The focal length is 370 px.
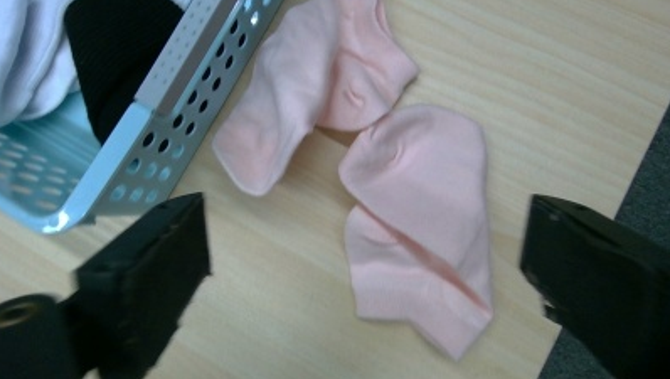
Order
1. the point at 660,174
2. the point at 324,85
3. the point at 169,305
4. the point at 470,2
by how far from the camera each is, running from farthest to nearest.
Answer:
the point at 660,174 → the point at 470,2 → the point at 324,85 → the point at 169,305

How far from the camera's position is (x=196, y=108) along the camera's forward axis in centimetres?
20.4

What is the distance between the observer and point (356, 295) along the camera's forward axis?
0.217 m

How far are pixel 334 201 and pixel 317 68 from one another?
7.9 cm

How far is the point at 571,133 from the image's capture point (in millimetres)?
218

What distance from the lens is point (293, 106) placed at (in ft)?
0.660

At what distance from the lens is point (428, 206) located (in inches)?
8.56

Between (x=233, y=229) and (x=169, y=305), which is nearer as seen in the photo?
(x=169, y=305)

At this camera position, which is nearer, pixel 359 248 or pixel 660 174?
pixel 359 248

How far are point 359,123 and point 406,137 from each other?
0.031m

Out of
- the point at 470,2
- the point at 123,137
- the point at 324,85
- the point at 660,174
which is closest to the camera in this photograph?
the point at 123,137

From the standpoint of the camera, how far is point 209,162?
23.1 cm

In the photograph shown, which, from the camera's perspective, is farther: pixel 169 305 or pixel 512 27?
pixel 512 27

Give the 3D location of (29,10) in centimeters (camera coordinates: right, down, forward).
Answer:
(-18.7, -10.9, 21.9)

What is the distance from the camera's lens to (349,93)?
23.0cm

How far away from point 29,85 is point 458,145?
26.6 cm

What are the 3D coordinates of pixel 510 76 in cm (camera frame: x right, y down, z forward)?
(10.8, -6.9, 22.4)

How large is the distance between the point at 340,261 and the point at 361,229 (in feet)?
0.074

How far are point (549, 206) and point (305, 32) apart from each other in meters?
0.179

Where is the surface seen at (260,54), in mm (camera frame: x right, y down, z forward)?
(-47, -85, 228)

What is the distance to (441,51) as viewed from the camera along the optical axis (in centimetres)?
22.9

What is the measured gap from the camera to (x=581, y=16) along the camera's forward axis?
0.738 ft

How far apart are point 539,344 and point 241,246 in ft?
0.596
